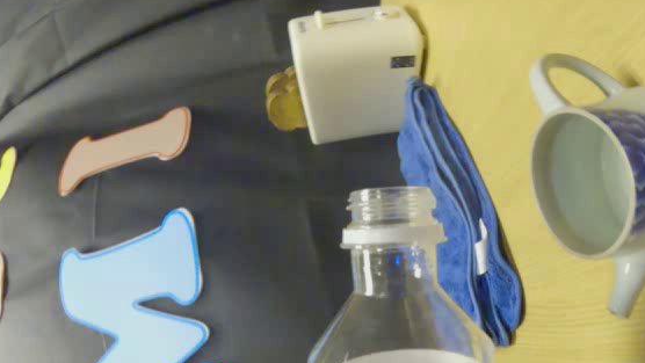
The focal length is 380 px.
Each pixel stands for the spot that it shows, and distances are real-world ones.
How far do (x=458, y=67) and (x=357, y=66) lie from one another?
0.135 metres

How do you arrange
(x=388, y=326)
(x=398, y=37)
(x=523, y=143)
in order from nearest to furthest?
(x=388, y=326) < (x=523, y=143) < (x=398, y=37)

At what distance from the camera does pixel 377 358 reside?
83 millimetres

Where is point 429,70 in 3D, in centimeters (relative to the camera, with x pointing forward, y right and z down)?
(46.6, 13.2, -17.6)

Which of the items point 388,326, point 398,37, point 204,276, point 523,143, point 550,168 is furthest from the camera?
point 204,276

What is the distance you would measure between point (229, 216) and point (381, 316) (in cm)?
49.3

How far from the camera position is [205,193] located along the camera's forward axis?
56.9 centimetres

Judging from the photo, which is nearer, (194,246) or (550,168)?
(550,168)

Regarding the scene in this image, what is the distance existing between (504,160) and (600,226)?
0.213 metres

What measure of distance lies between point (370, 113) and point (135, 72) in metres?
0.430

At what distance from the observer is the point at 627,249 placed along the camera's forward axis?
8.4 centimetres

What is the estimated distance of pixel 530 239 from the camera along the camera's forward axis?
0.274m

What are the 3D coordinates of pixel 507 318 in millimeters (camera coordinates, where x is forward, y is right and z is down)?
(307, 182, 148)

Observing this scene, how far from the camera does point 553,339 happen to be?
0.241 m

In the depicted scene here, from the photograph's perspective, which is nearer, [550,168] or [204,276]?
[550,168]

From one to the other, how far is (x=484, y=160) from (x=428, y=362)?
1.022 feet

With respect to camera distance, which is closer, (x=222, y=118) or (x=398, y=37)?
(x=398, y=37)

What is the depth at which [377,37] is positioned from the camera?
1.427 ft

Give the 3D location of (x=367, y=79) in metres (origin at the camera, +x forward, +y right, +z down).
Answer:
(0.477, 0.052, -0.156)

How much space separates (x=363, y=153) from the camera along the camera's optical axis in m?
0.563

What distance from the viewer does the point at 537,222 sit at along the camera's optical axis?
0.850 feet

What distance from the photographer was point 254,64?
563 mm

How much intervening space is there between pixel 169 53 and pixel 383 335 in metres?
0.648
